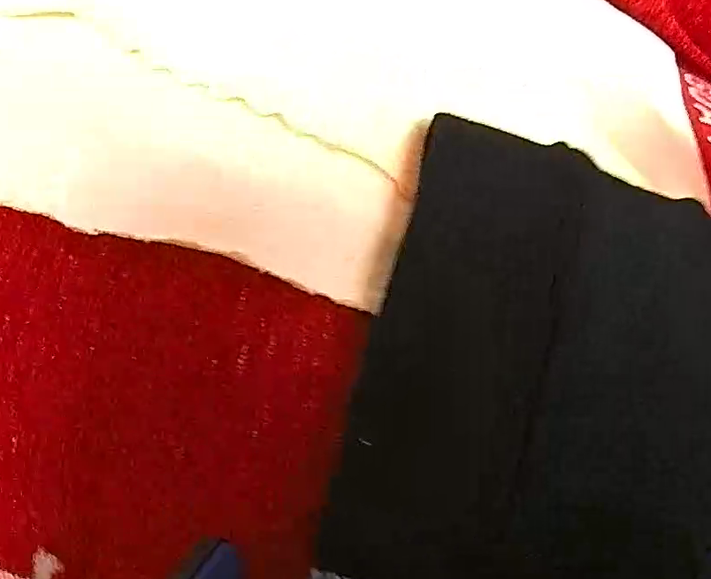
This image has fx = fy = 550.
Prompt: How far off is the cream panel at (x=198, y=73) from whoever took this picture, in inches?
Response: Looks like 6 inches.

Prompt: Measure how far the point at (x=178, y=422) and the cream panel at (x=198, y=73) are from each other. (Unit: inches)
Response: About 4 inches.

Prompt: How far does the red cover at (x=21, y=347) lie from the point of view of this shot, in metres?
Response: 0.12 metres, roughly.

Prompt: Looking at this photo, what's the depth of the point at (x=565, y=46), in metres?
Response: The depth is 0.26 metres.

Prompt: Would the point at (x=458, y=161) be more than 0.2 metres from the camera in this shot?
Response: No

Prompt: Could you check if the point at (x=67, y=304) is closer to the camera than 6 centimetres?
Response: No

